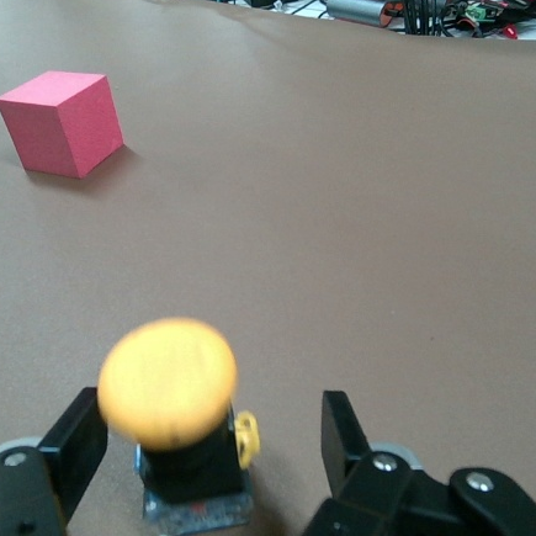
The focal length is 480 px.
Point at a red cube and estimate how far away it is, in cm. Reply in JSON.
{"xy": [60, 113], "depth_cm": 33.0}
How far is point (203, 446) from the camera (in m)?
0.131
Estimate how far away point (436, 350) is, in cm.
21.7
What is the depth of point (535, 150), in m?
0.341
